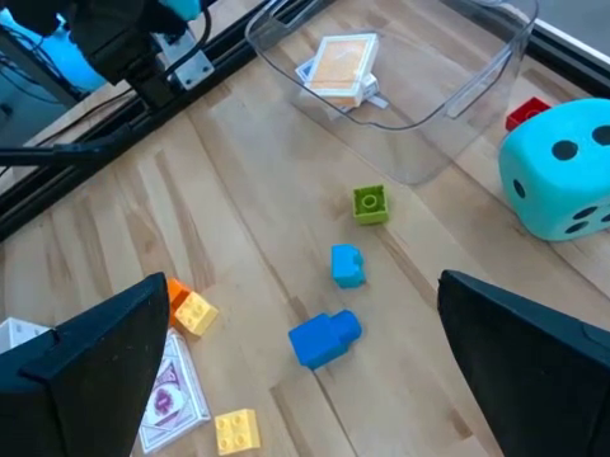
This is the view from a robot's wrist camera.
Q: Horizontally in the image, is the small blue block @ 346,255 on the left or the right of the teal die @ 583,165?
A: left
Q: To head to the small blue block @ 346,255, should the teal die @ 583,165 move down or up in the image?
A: down
